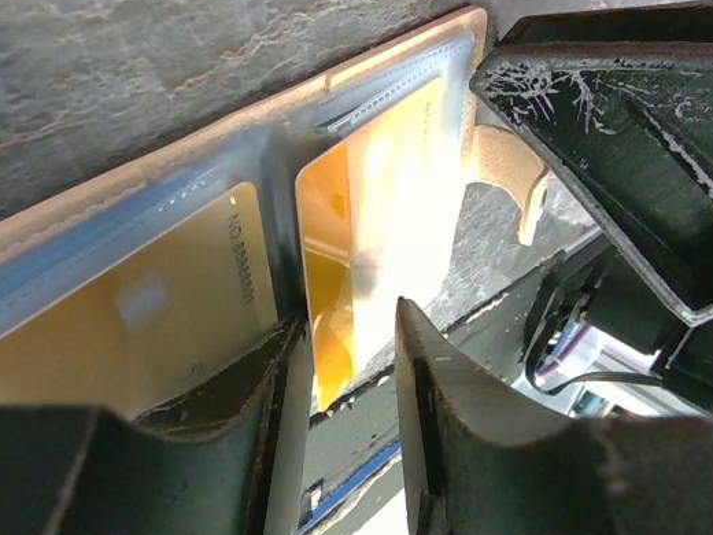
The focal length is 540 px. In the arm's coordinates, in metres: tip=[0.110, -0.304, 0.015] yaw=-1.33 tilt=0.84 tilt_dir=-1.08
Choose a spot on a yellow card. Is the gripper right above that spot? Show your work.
Yellow card: pixel (172, 316)
Going straight down, the gripper lands at: (333, 305)
Gap right in the picture ≈ -0.046 m
Gap up in the picture ≈ 0.031 m, after correcting for the viewing angle (in raw pixels, the point is below the landing spot)
Picture right, in the arm's axes = (cos(yaw), sin(yaw)) = (cos(-1.33), sin(-1.33)) = (0.238, -0.971)
Picture up, in the arm's axes = (-sin(yaw), cos(yaw)) = (0.971, 0.238)
Move = gap right × picture right + gap up × picture up = -0.046 × (0.238, -0.971) + 0.031 × (0.971, 0.238) = (0.019, 0.052) m
Target = tip + move = (0.110, -0.304) + (0.019, 0.052) = (0.129, -0.252) m
Distance to move = √(0.019² + 0.052²) = 0.055 m
Lined up (within 0.02 m)? 0.055 ≥ 0.02, so no
